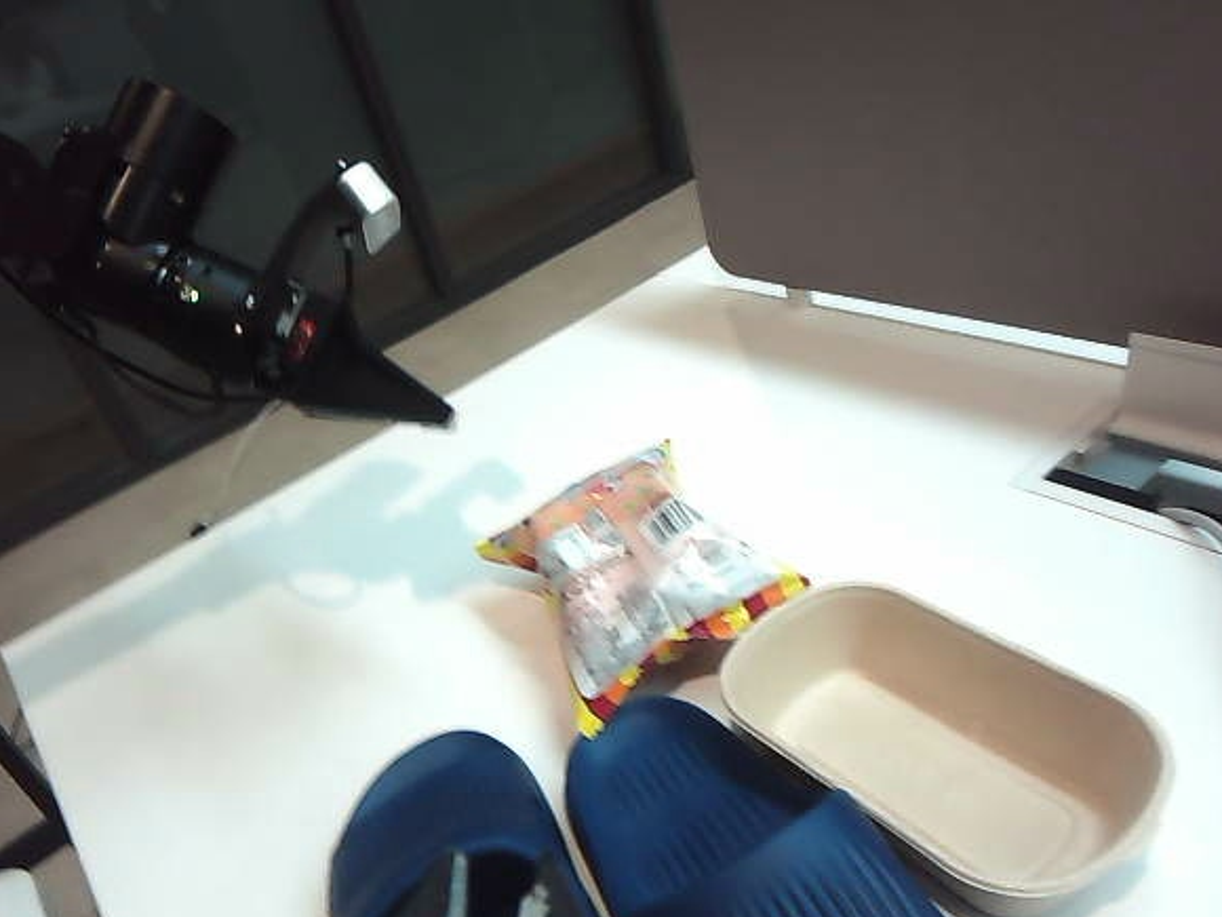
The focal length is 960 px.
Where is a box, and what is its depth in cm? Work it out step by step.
Pixel: (951, 740)
Edges: (785, 604), (1128, 861)
Size in the image = sqrt((1128 - 785)^2 + (861 - 604)^2) = 429 px
Physical size: about 18.4 cm
Depth = focal length * physical size / size in the image = 960 * 18.4 / 429 = 41.2 cm
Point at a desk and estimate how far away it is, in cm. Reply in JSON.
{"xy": [274, 696], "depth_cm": 61.1}
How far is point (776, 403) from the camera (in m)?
0.75
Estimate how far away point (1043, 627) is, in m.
0.50
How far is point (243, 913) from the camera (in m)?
0.48
